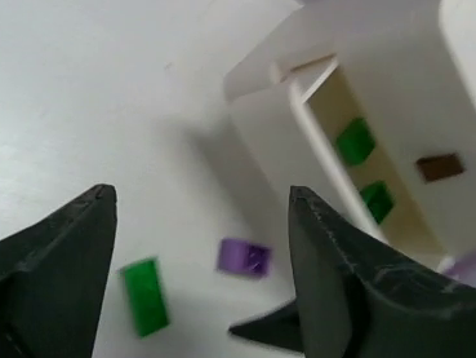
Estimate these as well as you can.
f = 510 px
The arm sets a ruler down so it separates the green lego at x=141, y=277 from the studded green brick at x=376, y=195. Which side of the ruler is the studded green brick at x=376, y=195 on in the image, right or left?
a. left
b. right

b

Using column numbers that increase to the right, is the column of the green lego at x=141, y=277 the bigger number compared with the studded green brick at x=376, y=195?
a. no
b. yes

a

